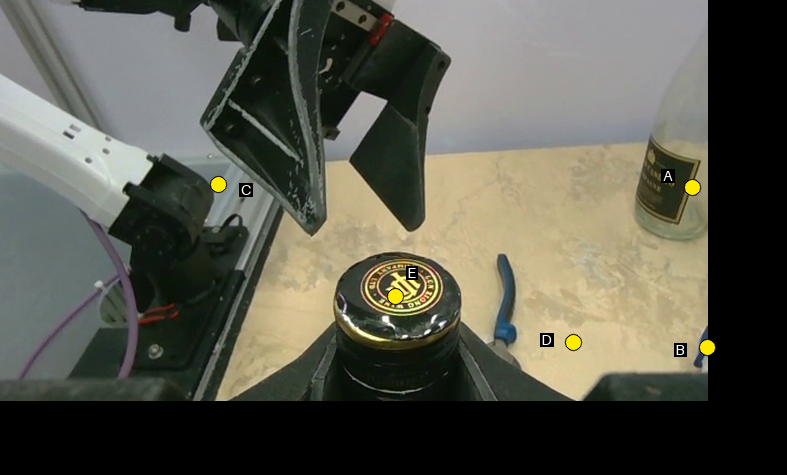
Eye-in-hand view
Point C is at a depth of 725 mm.
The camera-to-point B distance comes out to 346 mm.
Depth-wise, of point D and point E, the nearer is point E.
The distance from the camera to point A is 439 mm.
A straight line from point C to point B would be 619 mm long.
